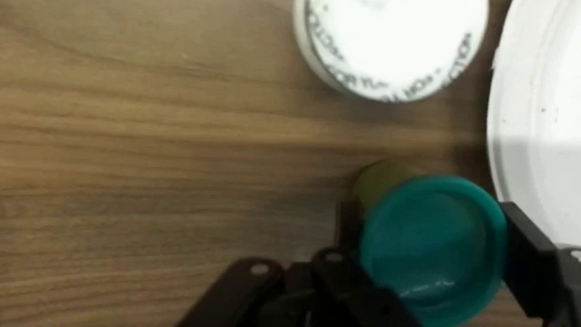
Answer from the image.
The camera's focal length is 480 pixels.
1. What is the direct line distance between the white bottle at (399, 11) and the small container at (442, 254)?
Around 8 centimeters
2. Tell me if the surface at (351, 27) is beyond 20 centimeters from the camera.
Nope
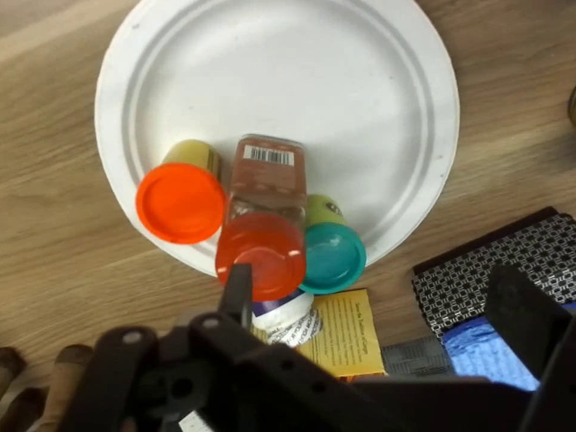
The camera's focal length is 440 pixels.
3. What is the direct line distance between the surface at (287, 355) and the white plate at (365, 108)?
Around 21 centimeters
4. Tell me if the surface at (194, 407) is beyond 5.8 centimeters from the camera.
Yep
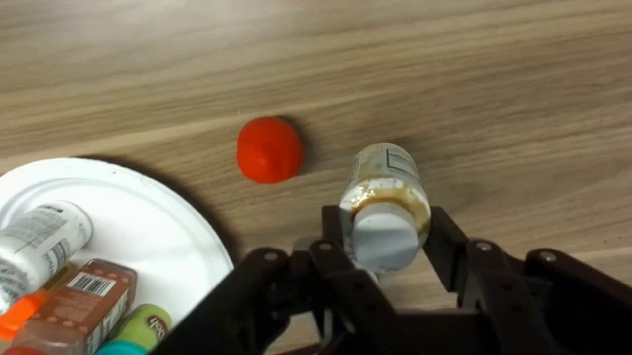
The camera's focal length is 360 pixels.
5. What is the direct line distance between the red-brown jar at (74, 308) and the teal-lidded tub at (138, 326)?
Around 6 centimeters
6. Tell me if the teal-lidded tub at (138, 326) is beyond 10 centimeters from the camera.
Yep
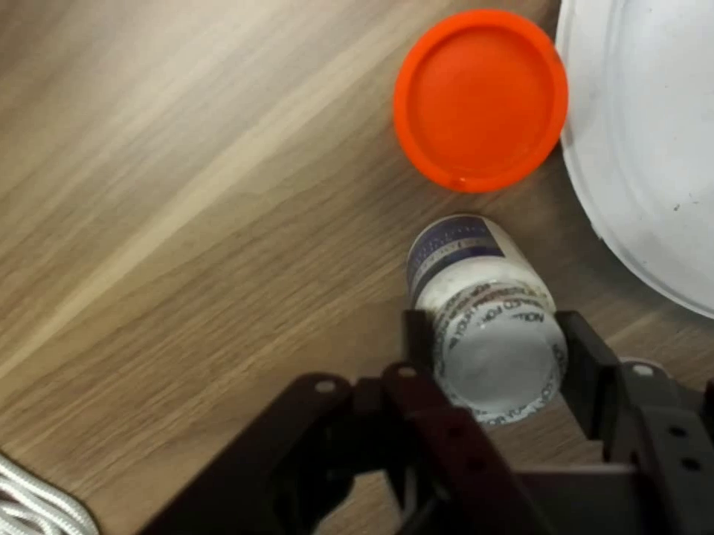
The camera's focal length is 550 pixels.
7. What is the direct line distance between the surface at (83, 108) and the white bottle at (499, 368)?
Around 19 centimeters
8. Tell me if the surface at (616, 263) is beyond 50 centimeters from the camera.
Nope
